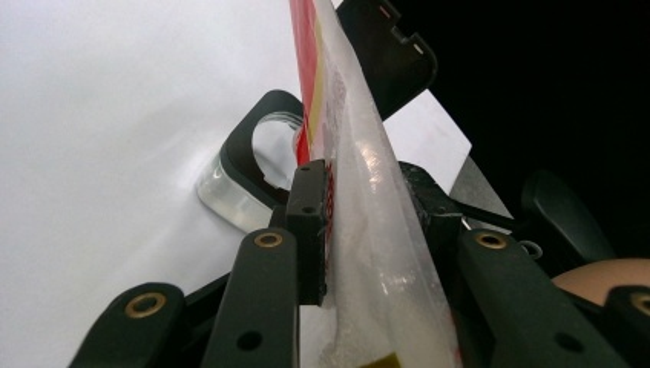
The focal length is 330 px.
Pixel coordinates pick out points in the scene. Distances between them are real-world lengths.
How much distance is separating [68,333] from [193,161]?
134 millimetres

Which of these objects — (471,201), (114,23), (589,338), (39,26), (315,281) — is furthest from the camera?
(471,201)

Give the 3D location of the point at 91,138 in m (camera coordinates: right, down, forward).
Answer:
(-0.162, -0.031, 0.228)

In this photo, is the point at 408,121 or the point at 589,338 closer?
the point at 589,338

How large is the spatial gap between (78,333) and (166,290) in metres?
0.189

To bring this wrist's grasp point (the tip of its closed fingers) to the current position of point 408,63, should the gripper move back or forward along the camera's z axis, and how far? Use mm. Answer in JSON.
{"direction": "forward", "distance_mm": 91}

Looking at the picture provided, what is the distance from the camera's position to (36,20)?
0.231m

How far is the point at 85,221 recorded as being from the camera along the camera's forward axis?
21.3 centimetres

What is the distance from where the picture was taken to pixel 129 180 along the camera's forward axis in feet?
0.767

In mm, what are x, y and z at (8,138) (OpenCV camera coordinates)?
(-196, -28, 204)

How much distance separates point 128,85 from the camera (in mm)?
252

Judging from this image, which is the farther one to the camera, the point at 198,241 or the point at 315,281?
the point at 198,241

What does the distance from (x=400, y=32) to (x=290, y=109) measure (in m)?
0.084

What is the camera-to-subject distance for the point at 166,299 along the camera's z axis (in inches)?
2.36

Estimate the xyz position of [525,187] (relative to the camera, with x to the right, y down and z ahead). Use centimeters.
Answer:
(23.2, 0.4, 38.4)

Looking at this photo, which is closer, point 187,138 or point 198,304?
point 198,304

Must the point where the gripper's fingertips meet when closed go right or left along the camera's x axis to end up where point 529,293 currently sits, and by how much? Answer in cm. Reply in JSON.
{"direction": "right", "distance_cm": 2.6}

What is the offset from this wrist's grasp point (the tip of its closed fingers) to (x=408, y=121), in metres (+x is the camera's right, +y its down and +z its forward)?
(0.096, -0.081, 0.311)

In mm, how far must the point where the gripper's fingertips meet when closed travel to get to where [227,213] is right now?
168

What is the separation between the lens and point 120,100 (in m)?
0.247

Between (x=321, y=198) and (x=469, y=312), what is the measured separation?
43 millimetres

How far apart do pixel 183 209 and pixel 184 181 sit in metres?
0.022

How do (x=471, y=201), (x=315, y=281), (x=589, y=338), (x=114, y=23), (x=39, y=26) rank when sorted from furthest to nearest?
(x=471, y=201)
(x=114, y=23)
(x=39, y=26)
(x=315, y=281)
(x=589, y=338)

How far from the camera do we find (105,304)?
20.5 centimetres

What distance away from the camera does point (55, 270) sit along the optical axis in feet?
0.649

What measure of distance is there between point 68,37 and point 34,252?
0.154 m

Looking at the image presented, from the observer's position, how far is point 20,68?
219 mm
